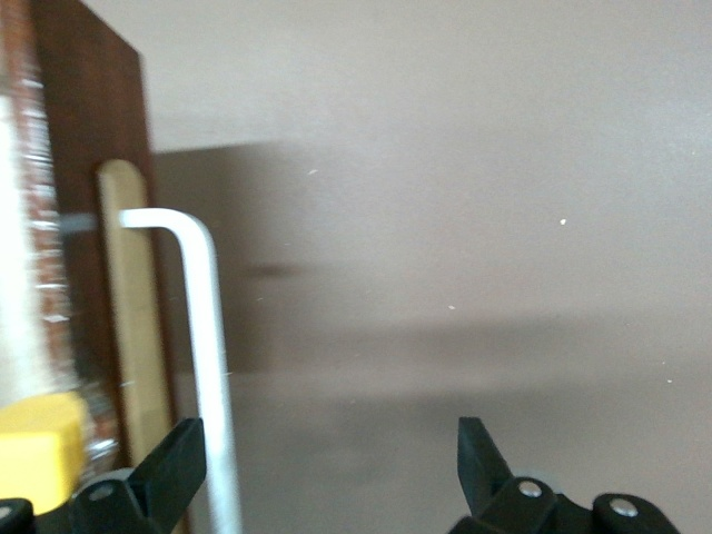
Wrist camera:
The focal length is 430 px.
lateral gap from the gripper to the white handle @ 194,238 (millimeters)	left: 58
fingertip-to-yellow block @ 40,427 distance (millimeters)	97
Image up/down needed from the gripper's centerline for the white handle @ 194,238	up
